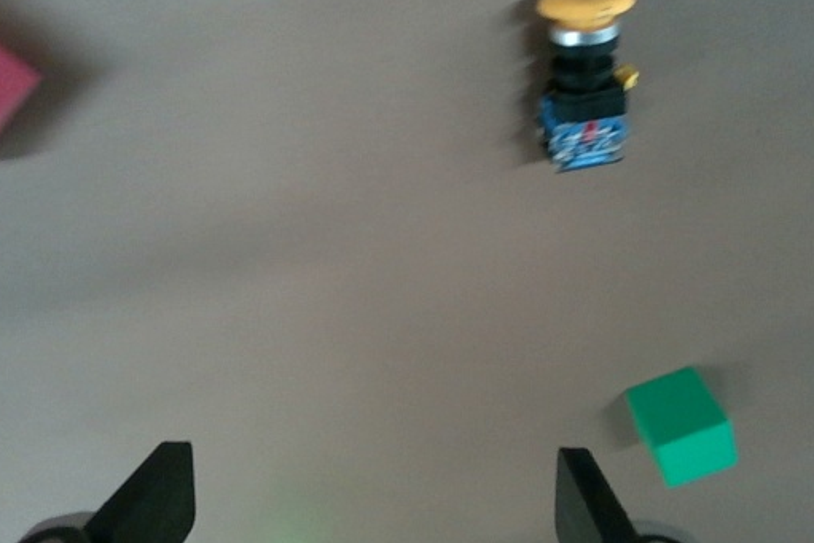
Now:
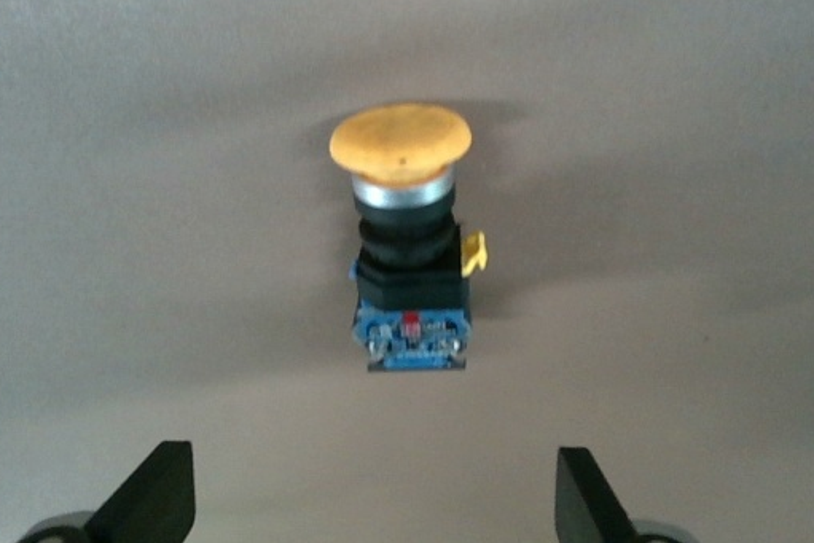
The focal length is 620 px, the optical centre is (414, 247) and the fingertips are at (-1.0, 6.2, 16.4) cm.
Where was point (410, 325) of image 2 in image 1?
[590, 132]
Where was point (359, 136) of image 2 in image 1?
out of view
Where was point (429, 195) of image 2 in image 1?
[604, 37]
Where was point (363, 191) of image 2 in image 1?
[560, 37]
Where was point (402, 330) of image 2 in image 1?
[584, 136]
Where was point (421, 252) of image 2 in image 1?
[598, 78]
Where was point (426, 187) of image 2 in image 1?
[602, 31]
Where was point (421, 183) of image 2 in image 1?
[603, 27]
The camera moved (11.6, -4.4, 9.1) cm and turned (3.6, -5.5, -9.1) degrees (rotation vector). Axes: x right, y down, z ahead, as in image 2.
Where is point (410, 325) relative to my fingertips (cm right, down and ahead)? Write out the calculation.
In image 1: (590, 132)
Lens distortion: small
Without the rotation = (590, 132) rotated by (-3.6, 5.5, 9.1) degrees = (668, 203)
Shift in x = 668 - 410 = 258 px
Pixels from centre = 668 - 414 = 254 px
Depth = (focal length × move right - pixels from centre × move ahead) / shift = (620 × 11.6 - 254 × 9.1) / 258 = (7192 - 2311.4) / 258 = 4880.6 / 258 = 18.9 cm
Right of the camera = (x - centre x) × depth / focal length = (410 - 414) × 18.9 / 620 = -0.1 cm
Down from the camera = (y - centre y) × depth / focal length = (325 - 247) × 18.9 / 620 = 2.4 cm
Offset = (right, down, depth) - fingertips = (-0.1, 2.4, 18.9) - (-1.0, 6.2, 16.4) = (0.9, -3.8, 2.5) cm
Is that point where the fingertips would close? no
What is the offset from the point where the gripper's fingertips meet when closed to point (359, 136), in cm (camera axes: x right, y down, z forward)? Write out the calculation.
In image 1: out of view, so can't triangulate
Estimated depth ≈ 16.4 cm
Right of the camera = (x - centre x) × depth / focal length = (359 - 414) × 16.4 / 620 = -1.5 cm
Down from the camera = (y - centre y) × depth / focal length = (136 - 247) × 16.4 / 620 = -2.9 cm
Offset = (right, down, depth) - fingertips = (-1.5, -2.9, 16.4) - (-1.0, 6.2, 16.4) = (-0.5, -9.1, 0.0) cm
Is that point where the fingertips would close? no
